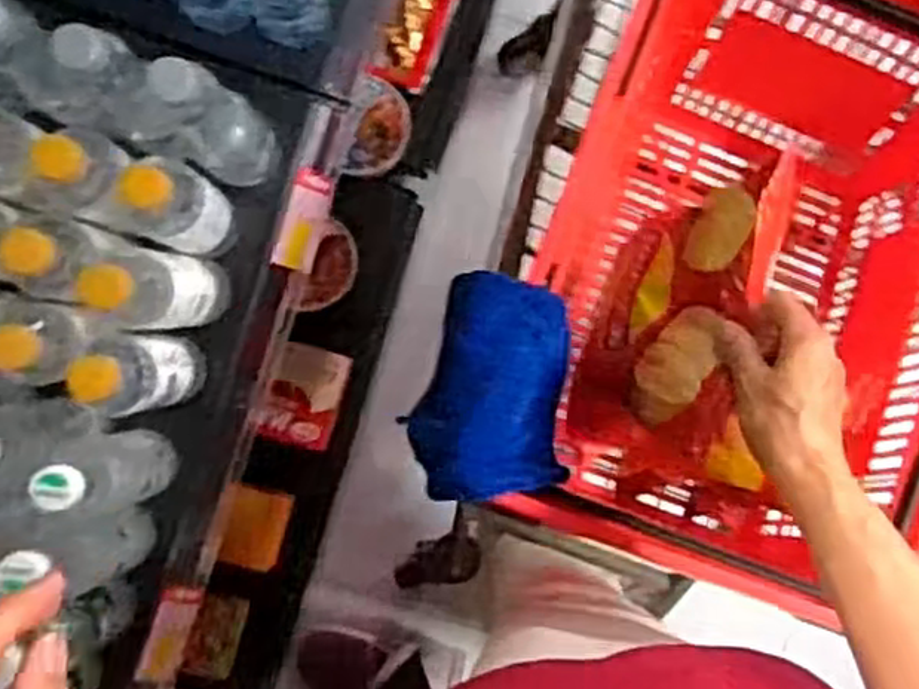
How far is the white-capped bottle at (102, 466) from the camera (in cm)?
84.3
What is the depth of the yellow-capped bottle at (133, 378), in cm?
86.1
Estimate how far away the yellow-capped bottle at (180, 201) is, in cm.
86.1
